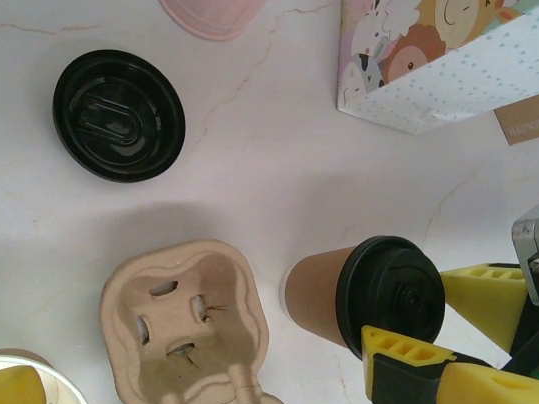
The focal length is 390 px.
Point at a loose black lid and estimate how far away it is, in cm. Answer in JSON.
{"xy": [119, 114], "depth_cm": 27.9}
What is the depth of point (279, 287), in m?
0.339
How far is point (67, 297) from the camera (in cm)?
26.4
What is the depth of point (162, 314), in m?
0.283
